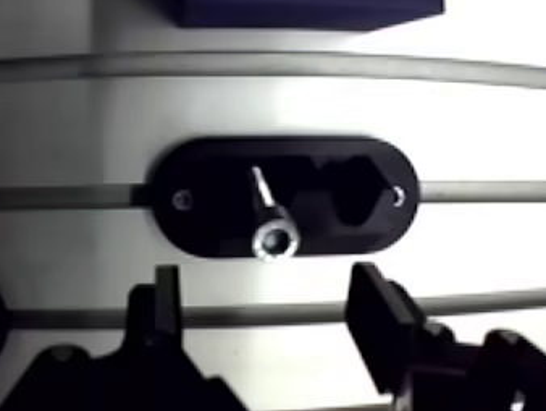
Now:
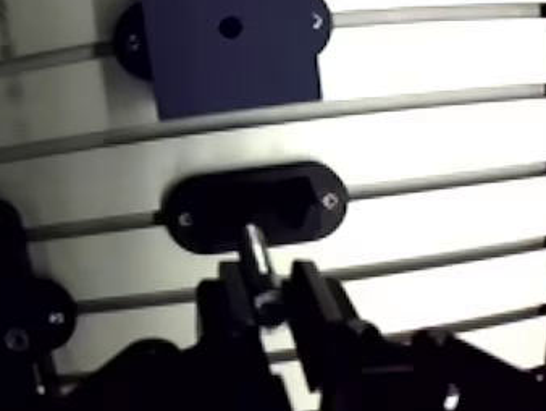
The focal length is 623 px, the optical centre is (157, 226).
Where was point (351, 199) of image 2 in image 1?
[421, 201]
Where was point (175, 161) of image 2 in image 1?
[177, 113]
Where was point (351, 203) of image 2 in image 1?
[422, 205]
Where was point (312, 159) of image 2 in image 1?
[373, 136]
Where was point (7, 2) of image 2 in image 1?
out of view
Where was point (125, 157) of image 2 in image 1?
[106, 99]
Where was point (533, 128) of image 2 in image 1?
out of view
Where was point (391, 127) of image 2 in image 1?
[480, 106]
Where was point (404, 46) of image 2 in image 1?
[503, 2]
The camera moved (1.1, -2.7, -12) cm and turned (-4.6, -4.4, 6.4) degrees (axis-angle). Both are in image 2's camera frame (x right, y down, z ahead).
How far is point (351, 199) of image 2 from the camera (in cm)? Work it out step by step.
Match in image 1: (421, 201)
Lens distortion: too large to triangulate
Depth: about 35.4 cm
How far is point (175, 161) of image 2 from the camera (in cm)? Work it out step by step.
Match in image 1: (177, 113)
Lens distortion: small
Without the rotation = (177, 113) rotated by (4.6, 4.4, -6.4) degrees = (210, 56)
Parallax in y = 56 - 161 = -105 px
Pixels from centre = 56 - 226 = -170 px
Depth = (focal length * move down - pixels from centre * move ahead) / parallax = (623 * (-2.7) - (-170) * (-12)) / (-105) = (-1682.1 - 2040) / (-105) = -3722.1 / (-105) = 35.4 cm
